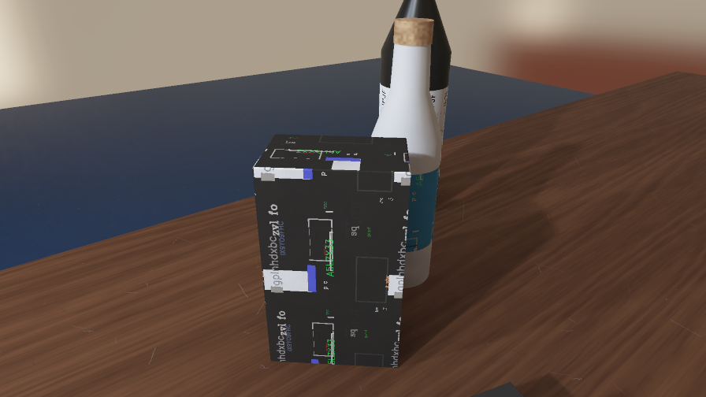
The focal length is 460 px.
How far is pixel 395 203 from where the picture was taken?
0.928ft

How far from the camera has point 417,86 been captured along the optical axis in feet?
1.184

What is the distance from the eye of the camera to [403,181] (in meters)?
0.276

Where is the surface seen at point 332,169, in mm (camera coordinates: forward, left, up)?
(276, 12, 17)

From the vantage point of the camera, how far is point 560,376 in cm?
33.9

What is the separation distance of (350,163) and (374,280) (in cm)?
8.1

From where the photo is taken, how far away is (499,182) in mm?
645

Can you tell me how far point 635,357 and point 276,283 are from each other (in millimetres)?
280

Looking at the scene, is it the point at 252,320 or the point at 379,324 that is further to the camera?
the point at 252,320

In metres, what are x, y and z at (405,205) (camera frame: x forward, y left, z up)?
(0.283, -0.032, -0.005)

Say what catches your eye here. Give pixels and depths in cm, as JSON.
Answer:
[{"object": "box", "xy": [333, 246], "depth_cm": 30.0}]

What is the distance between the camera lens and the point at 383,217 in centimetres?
28.7

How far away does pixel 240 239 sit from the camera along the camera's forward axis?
505 mm

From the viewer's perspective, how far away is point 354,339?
1.096ft

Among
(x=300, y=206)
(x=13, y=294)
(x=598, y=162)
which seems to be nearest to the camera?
(x=300, y=206)

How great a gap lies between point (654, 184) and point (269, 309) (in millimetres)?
581

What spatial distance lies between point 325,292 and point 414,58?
18.6cm

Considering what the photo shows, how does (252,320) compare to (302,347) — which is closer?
(302,347)
